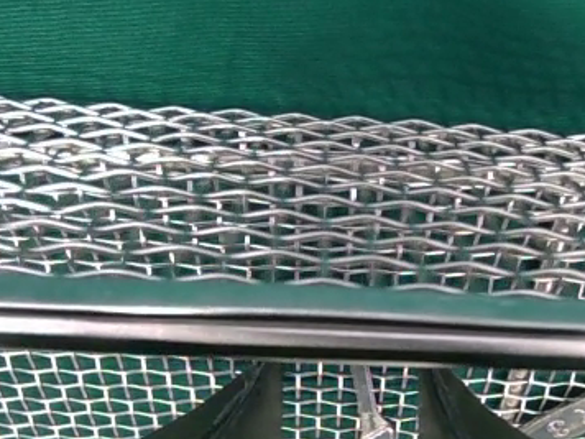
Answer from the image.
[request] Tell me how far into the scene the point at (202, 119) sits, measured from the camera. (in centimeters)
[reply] 12.1 centimeters.
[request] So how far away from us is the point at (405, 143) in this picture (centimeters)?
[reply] 11.9 centimeters.
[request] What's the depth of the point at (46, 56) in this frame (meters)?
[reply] 0.119 meters.
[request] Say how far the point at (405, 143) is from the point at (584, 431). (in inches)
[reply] 3.8 inches.
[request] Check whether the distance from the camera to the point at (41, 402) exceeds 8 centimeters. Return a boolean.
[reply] True
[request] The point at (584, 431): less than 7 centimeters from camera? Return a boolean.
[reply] False
